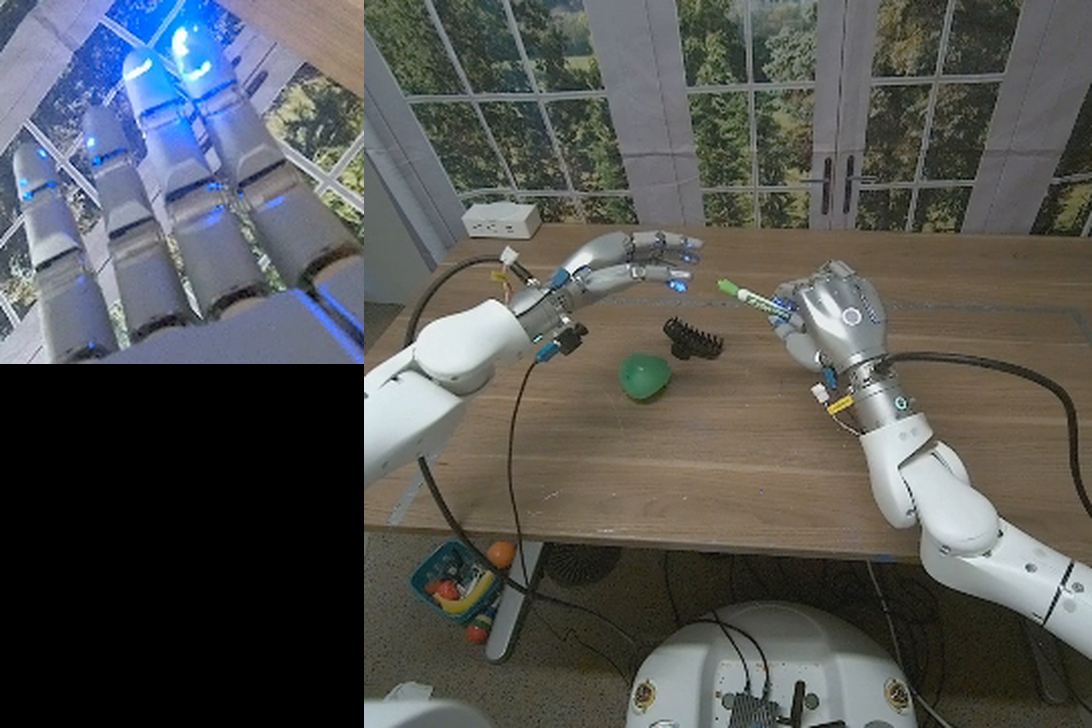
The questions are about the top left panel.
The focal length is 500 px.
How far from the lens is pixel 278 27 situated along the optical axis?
2.004 ft

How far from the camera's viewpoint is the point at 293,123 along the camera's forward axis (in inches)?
23.85

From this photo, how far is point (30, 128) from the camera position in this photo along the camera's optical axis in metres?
0.786

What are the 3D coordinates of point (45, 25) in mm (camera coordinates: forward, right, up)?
(850, -234, 243)

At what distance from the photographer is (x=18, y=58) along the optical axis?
0.854 meters

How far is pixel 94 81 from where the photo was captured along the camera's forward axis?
2.496 feet

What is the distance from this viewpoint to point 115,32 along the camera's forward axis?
0.777 m

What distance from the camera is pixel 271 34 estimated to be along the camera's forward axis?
639 millimetres

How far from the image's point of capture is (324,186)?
0.566 m

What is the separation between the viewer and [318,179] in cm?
57.1
